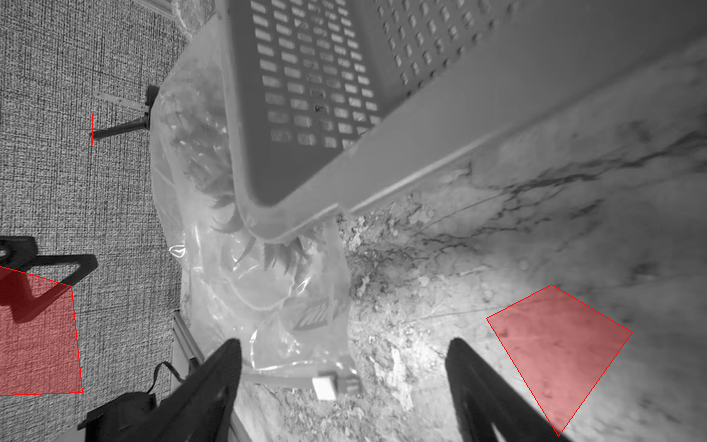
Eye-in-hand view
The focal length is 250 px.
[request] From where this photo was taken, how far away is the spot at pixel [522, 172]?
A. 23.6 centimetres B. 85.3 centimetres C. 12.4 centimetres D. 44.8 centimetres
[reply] C.
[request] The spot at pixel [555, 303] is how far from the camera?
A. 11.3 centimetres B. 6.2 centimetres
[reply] A.
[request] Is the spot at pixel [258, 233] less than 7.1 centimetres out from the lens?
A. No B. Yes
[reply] A.
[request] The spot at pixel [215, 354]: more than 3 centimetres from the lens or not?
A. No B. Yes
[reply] B.
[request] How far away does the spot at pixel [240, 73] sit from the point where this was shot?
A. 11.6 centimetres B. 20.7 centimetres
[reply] A.
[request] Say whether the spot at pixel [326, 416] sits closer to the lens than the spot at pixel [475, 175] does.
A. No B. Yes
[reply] A.
